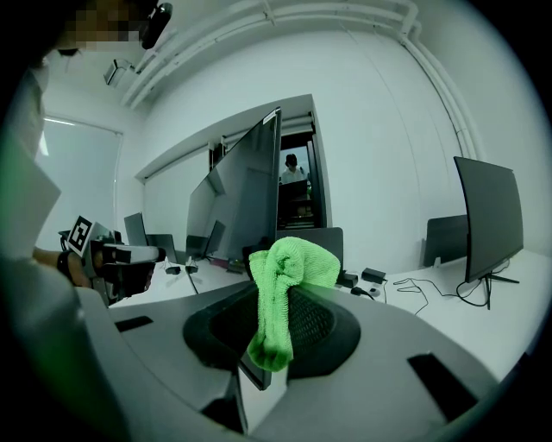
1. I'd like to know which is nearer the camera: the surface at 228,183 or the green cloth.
It's the green cloth.
